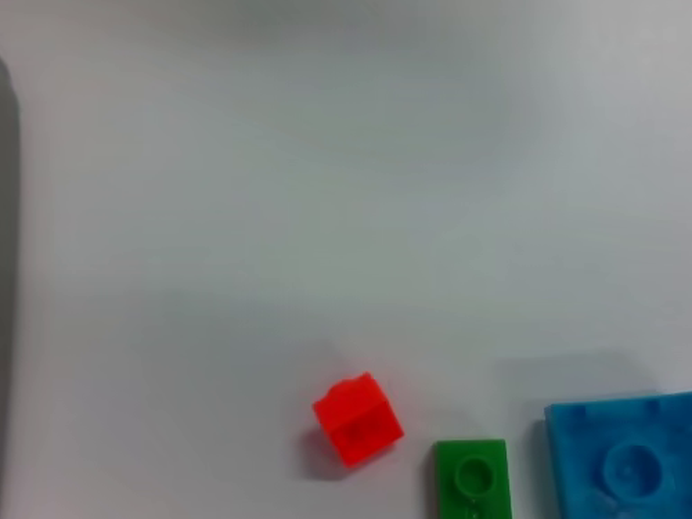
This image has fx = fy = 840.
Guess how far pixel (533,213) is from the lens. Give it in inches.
8.3 in.

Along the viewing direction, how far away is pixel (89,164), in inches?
8.5 in.

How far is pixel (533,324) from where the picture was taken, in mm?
204 mm.

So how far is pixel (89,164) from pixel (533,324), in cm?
11.8 cm.

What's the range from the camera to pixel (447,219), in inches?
8.3 in.

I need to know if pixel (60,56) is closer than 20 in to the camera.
Yes.

